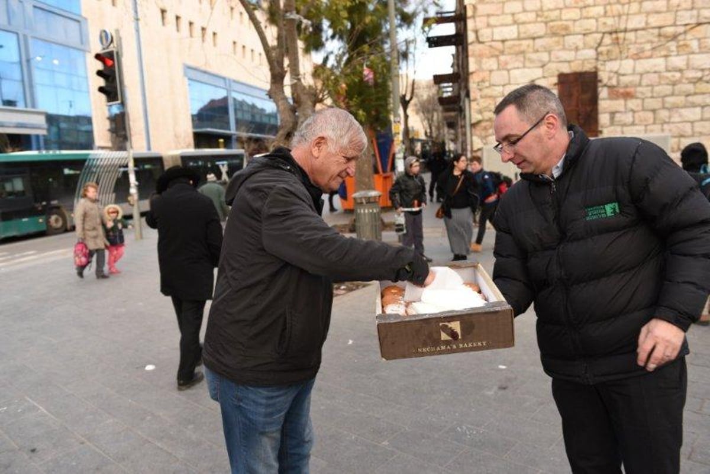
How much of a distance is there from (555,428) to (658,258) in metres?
1.82

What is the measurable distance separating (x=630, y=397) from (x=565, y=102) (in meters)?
11.8

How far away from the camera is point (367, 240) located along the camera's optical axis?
2.03m

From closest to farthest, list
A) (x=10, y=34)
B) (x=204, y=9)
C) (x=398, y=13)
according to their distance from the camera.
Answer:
(x=398, y=13), (x=10, y=34), (x=204, y=9)

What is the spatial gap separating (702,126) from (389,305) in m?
12.7

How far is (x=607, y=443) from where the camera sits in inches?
90.6

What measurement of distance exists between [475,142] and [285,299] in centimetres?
1172

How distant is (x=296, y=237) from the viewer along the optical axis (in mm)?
1960

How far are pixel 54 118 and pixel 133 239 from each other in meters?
21.2

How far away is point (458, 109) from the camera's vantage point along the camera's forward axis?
25641 mm

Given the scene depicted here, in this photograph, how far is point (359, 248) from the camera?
1966 millimetres

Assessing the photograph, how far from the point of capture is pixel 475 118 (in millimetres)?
12914

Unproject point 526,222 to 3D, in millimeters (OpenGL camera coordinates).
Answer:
(702, 60, -2299)

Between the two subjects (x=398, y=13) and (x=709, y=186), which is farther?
(x=398, y=13)

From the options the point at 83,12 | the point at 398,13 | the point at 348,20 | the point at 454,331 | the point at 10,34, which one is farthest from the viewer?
the point at 83,12

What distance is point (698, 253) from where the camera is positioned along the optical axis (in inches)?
77.4

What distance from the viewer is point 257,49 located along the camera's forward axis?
56.1 metres

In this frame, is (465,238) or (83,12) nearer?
(465,238)

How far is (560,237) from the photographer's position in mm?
2211

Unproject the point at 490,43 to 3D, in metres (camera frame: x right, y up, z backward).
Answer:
(3.04, 4.35, -12.66)

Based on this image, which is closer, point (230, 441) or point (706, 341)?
point (230, 441)

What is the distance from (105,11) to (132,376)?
39.1m

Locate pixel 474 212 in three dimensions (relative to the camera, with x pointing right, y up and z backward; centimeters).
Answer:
(205, 43, -965)
